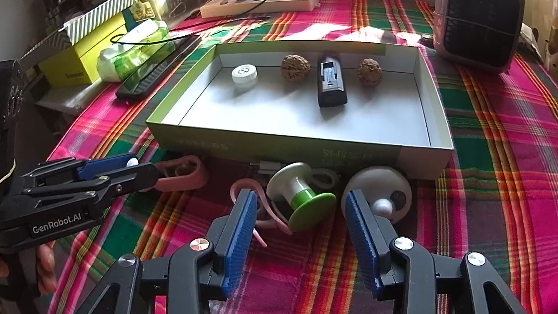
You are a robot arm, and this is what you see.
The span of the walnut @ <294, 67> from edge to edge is 1.2in.
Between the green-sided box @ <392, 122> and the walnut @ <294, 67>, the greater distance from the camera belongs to the walnut.
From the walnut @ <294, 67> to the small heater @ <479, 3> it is 9.0in.
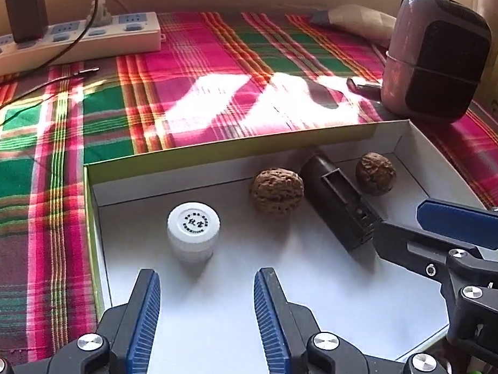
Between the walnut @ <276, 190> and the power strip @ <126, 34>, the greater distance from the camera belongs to the power strip.
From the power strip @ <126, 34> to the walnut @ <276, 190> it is 9.9in.
